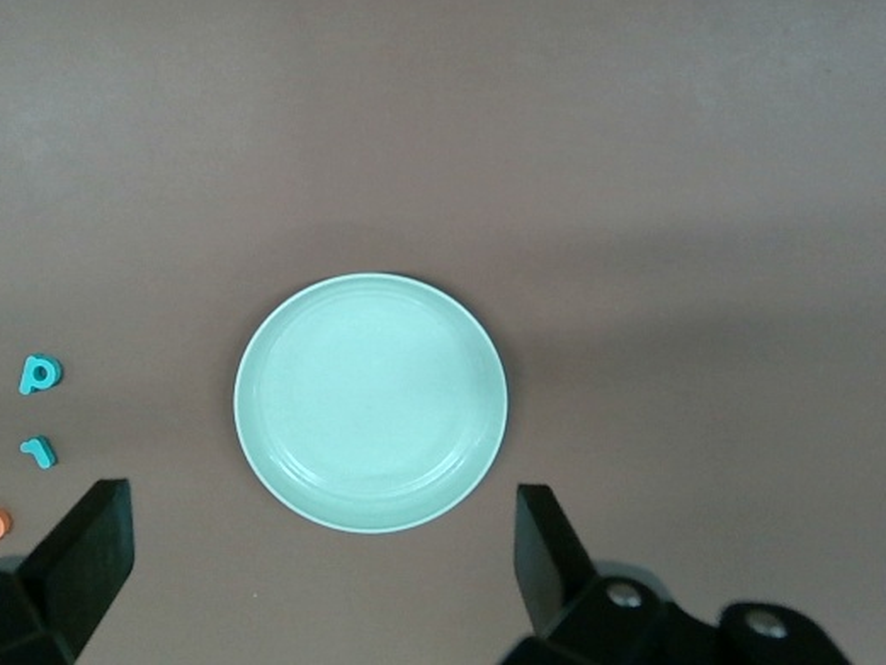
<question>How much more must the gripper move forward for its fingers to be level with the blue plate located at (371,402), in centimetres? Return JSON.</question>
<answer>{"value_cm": 33}</answer>
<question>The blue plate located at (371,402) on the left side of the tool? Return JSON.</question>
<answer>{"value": false}</answer>
